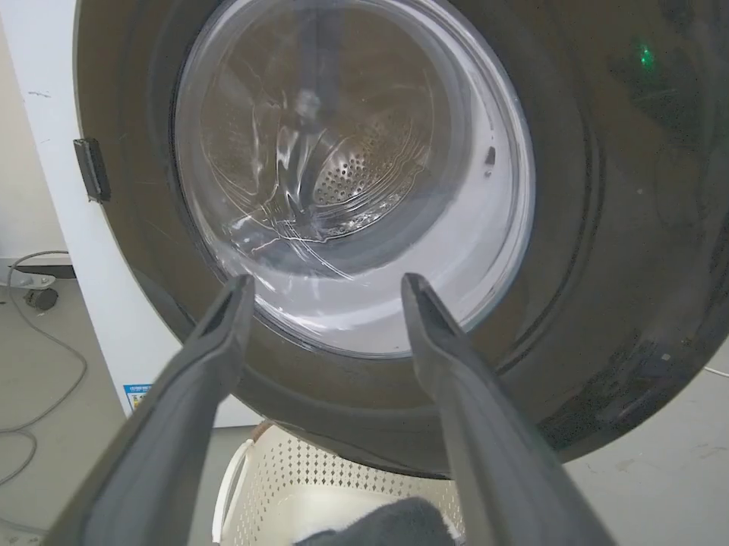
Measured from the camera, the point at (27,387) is 67 cm away.
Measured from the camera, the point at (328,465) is 55 cm away.
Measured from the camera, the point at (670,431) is 73 cm away.
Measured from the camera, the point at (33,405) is 64 cm away.
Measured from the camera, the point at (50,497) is 51 cm away.
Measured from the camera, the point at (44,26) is 29 cm away.
